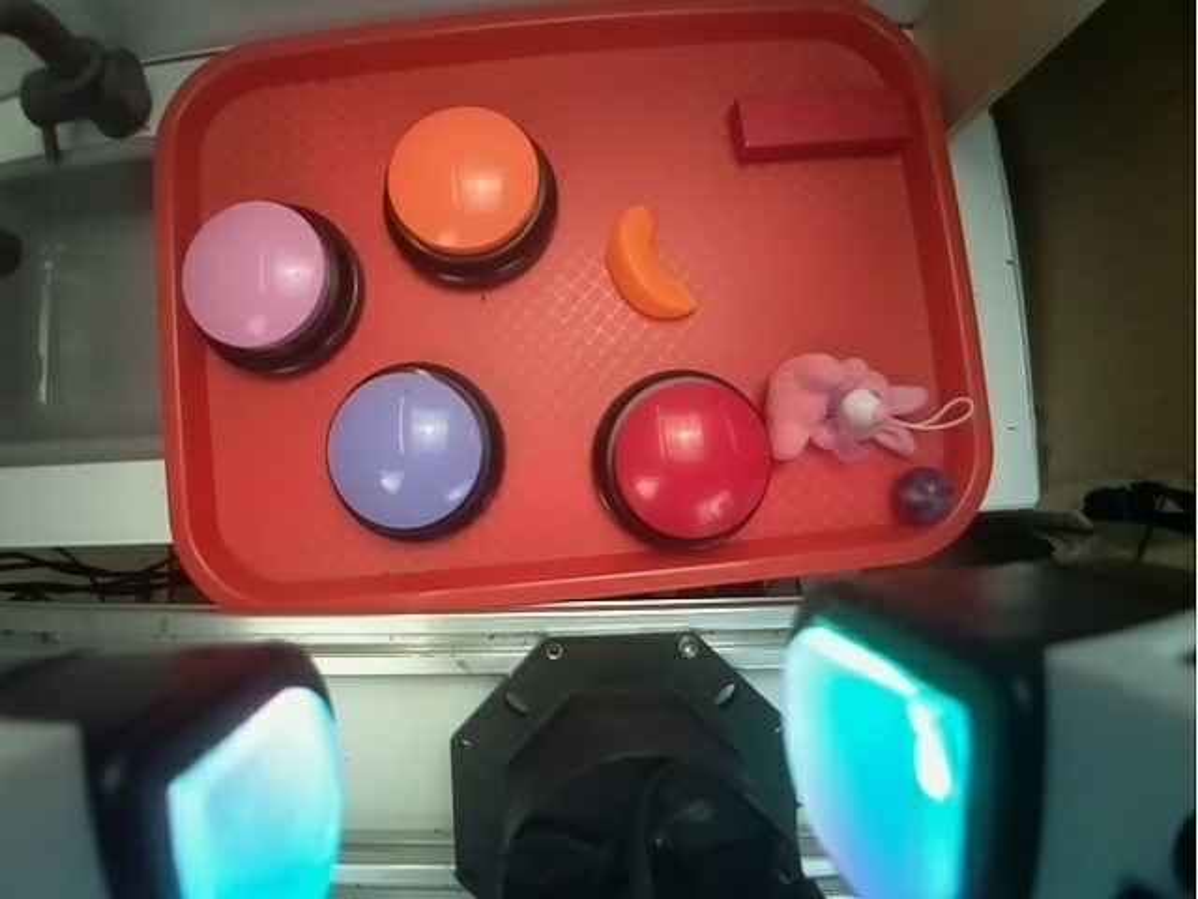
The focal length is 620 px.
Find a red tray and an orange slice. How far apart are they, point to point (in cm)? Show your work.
Red tray: at (562, 562), depth ≈ 30.7 cm
Orange slice: at (652, 266), depth ≈ 30.6 cm
Offset across the image ≈ 15.3 cm
Depth offset = 30.7 − 30.6 = 0.1 cm
Straight-line distance = √(offset across the image² + depth offset²) = √(15.3² + 0.1²) = 15.3 cm
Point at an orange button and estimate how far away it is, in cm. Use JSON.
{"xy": [465, 180], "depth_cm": 28.2}
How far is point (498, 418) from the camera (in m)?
0.309
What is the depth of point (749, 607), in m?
0.298
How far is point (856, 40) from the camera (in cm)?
31.5
